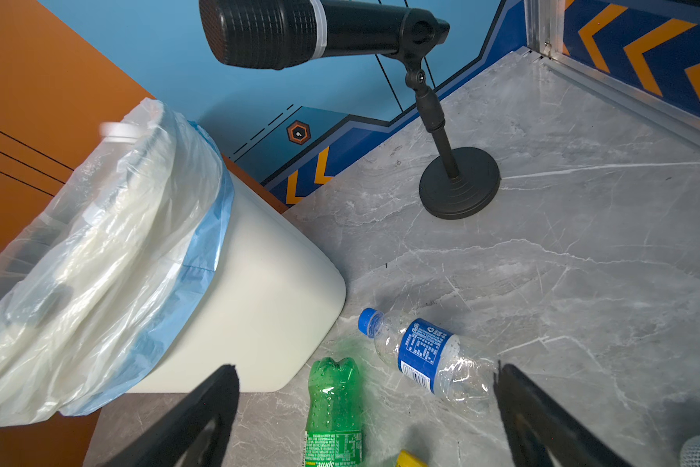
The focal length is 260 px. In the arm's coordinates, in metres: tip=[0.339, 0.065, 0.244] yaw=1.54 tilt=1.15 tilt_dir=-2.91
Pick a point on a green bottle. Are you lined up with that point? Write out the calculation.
Green bottle: at (335, 406)
Going straight down, the gripper lands at: (474, 403)
Error right in the image ≈ -0.142 m
Error up in the image ≈ 0.003 m
Image right, in the arm's axes = (cos(yaw), sin(yaw)) = (cos(1.54), sin(1.54)) = (0.031, 1.000)
Image up, in the arm's axes = (-sin(yaw), cos(yaw)) = (-1.000, 0.031)
Move = error right * image right + error up * image up = -0.142 * (0.031, 1.000) + 0.003 * (-1.000, 0.031) = (-0.007, -0.142) m
New position = tip + move = (0.339, 0.065) + (-0.007, -0.142) = (0.332, -0.077) m
Distance to move = sqrt((-0.007)^2 + (-0.142)^2) = 0.142 m
Lined up (within 0.02 m)? 0.142 >= 0.02, so no
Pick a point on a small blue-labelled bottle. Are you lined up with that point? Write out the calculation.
Small blue-labelled bottle: at (425, 357)
Going straight down, the gripper lands at: (474, 403)
Error right in the image ≈ -0.033 m
Error up in the image ≈ 0.036 m
Image right, in the arm's axes = (cos(yaw), sin(yaw)) = (cos(1.54), sin(1.54)) = (0.031, 1.000)
Image up, in the arm's axes = (-sin(yaw), cos(yaw)) = (-1.000, 0.031)
Move = error right * image right + error up * image up = -0.033 * (0.031, 1.000) + 0.036 * (-1.000, 0.031) = (-0.037, -0.032) m
New position = tip + move = (0.339, 0.065) + (-0.037, -0.032) = (0.302, 0.033) m
Distance to move = sqrt((-0.037)^2 + (-0.032)^2) = 0.049 m
Lined up (within 0.02 m)? 0.049 >= 0.02, so no
